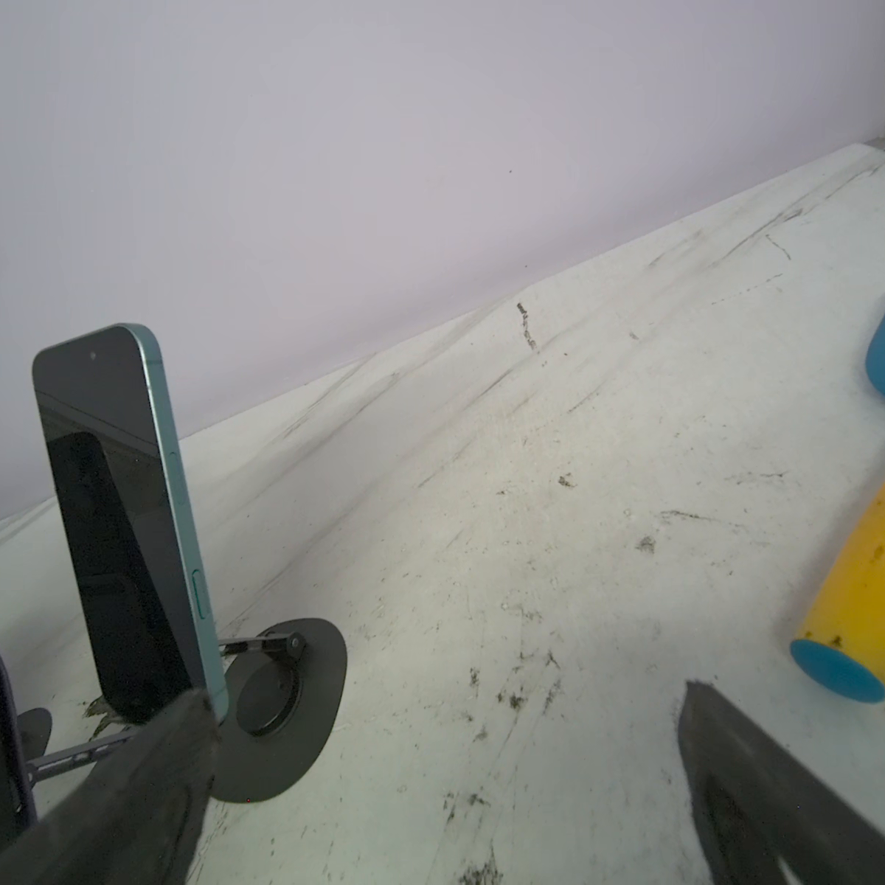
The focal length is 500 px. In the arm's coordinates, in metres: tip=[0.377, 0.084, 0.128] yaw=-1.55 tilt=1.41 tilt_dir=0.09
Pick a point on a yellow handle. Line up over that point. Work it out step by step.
Yellow handle: at (858, 625)
Where the gripper would land: (588, 884)
Gap right in the picture: about 0.101 m
Gap up in the picture: about 0.044 m
Picture right, in the arm's axes = (cos(yaw), sin(yaw)) = (cos(-1.55), sin(-1.55)) = (0.021, -1.000)
Picture up, in the arm's axes = (-sin(yaw), cos(yaw)) = (1.000, 0.021)
Move = gap right * picture right + gap up * picture up = 0.101 * (0.021, -1.000) + 0.044 * (1.000, 0.021) = (0.046, -0.100) m
Goal = tip + move = (0.377, 0.084) + (0.046, -0.100) = (0.423, -0.016) m
Length of the move = sqrt(0.046^2 + (-0.100)^2) = 0.110 m
Lined up before moving (within 0.02 m)? 0.110 >= 0.02, so no
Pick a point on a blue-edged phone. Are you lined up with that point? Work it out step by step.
Blue-edged phone: at (100, 382)
Where the gripper would land: (588, 884)
Gap right in the picture: about -0.117 m
Gap up in the picture: about 0.112 m
Picture right, in the arm's axes = (cos(yaw), sin(yaw)) = (cos(-1.55), sin(-1.55)) = (0.021, -1.000)
Picture up, in the arm's axes = (-sin(yaw), cos(yaw)) = (1.000, 0.021)
Move = gap right * picture right + gap up * picture up = -0.117 * (0.021, -1.000) + 0.112 * (1.000, 0.021) = (0.110, 0.119) m
Goal = tip + move = (0.377, 0.084) + (0.110, 0.119) = (0.487, 0.203) m
Length of the move = sqrt(0.110^2 + 0.119^2) = 0.162 m
Lined up (within 0.02 m)? 0.162 >= 0.02, so no
